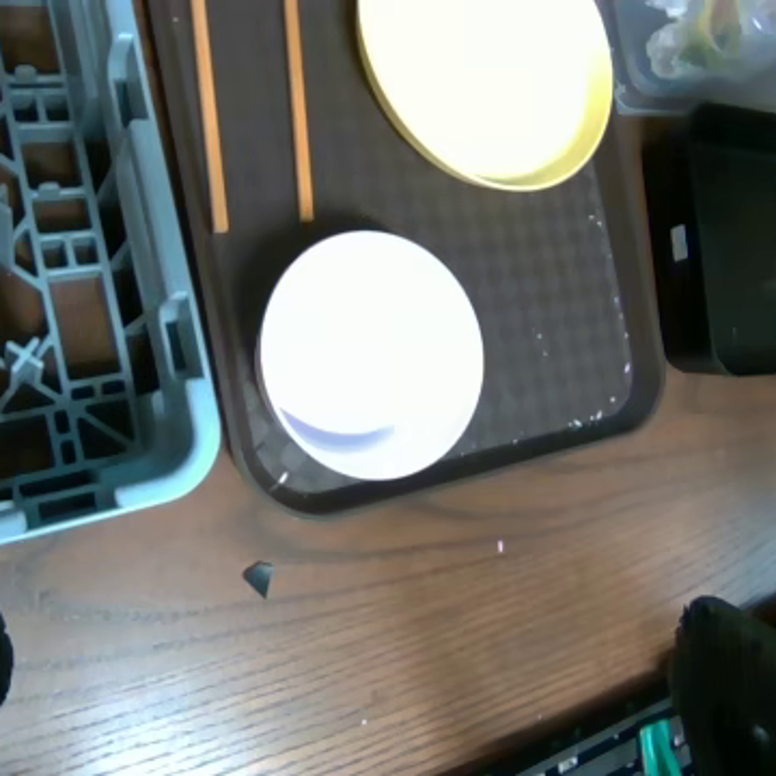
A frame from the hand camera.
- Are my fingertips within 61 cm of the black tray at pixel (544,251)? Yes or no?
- Yes
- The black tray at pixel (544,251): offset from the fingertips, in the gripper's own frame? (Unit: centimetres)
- Go 13.5 cm to the right, 4.5 cm down and 36.6 cm forward.
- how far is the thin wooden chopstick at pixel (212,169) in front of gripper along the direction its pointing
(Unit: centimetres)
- Roughly 29.7 cm ahead of the tips.
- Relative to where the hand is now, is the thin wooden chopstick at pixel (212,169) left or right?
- I'd say left.
